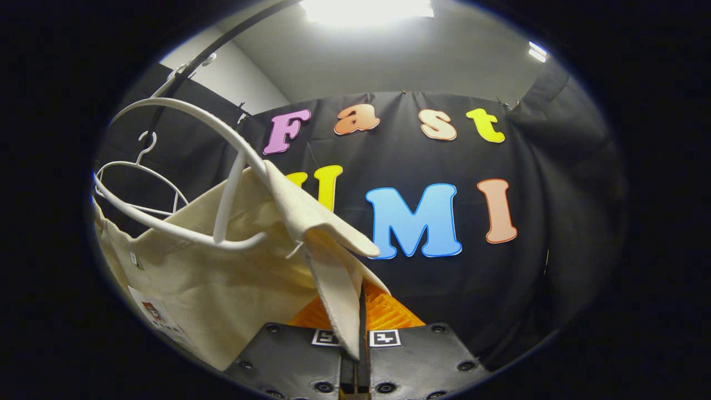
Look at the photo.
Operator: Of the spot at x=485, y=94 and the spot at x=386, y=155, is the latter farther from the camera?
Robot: nope
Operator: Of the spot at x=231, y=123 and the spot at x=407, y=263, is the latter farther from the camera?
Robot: nope
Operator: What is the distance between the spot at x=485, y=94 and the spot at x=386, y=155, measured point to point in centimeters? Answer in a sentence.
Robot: My estimate is 248.3 centimeters.
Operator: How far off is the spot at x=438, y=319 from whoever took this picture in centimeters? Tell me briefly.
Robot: 46.5 centimeters from the camera.
